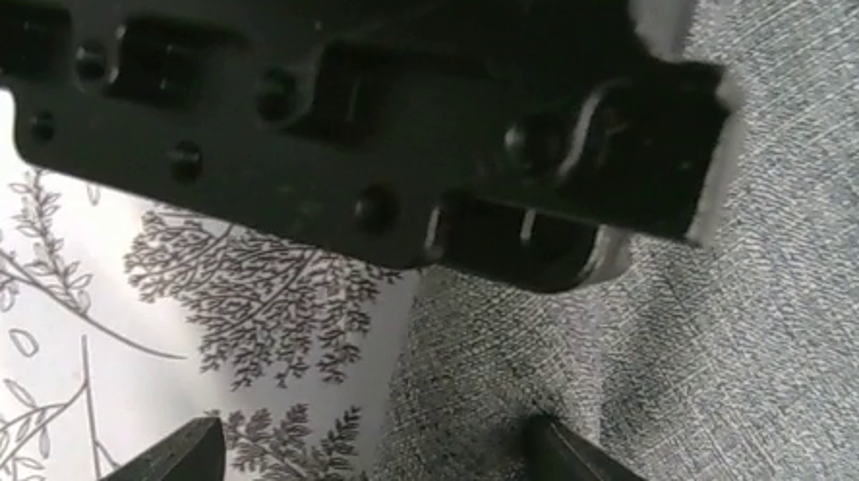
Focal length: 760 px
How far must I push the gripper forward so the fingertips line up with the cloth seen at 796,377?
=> 1.9 centimetres
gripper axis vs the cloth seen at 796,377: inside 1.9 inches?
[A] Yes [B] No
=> [B] No
